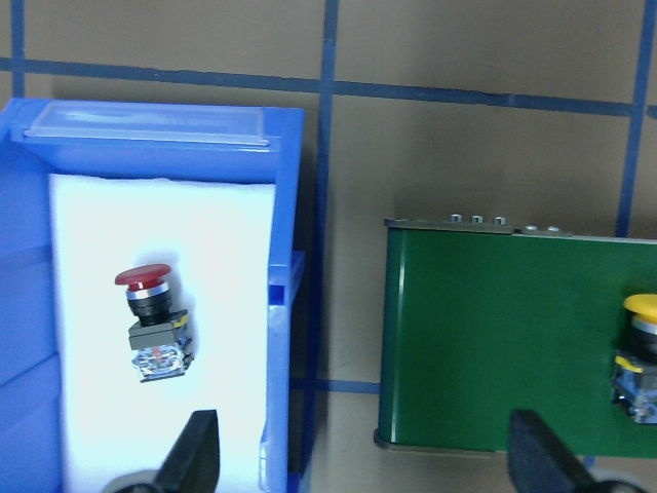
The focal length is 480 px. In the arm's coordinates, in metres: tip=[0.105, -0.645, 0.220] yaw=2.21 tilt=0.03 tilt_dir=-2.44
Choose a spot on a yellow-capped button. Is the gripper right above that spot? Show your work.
Yellow-capped button: at (640, 303)
Going straight down, the gripper lands at: (349, 296)
Gap right in the picture ≈ 0.186 m
Gap up in the picture ≈ 0.005 m
Picture right, in the arm's axes = (cos(yaw), sin(yaw)) = (cos(2.21), sin(2.21)) = (-0.597, 0.803)
Picture up, in the arm's axes = (-sin(yaw), cos(yaw)) = (-0.803, -0.597)
Move = gap right * picture right + gap up * picture up = 0.186 * (-0.597, 0.803) + 0.005 * (-0.803, -0.597) = (-0.115, 0.146) m
New position = tip + move = (0.105, -0.645) + (-0.115, 0.146) = (-0.010, -0.499) m
Distance to move = sqrt((-0.115)^2 + 0.146^2) = 0.186 m
Lined up (within 0.02 m)? 0.186 >= 0.02, so no
